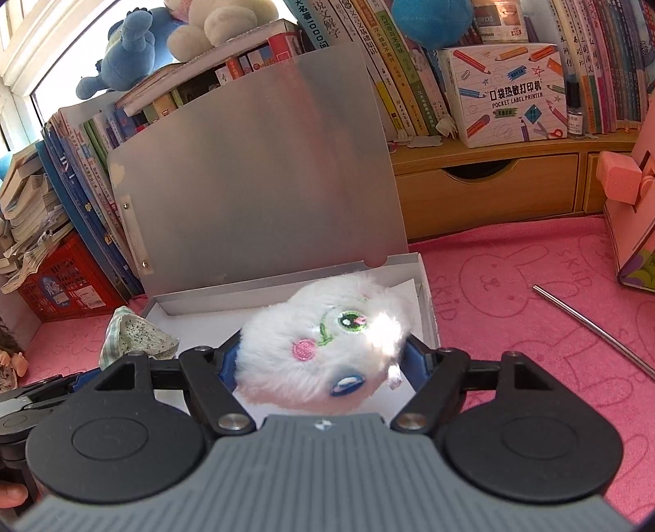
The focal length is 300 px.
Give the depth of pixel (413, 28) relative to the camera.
That's 7.9 inches.
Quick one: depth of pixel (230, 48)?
Depth: 8.8 inches.
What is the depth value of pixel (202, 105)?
9.7 inches, roughly.
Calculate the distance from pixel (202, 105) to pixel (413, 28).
8.1 inches
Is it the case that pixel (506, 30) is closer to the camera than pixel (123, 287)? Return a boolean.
True
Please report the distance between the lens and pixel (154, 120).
The depth is 11.0 inches.
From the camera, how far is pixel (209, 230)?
Approximately 11.6 inches.
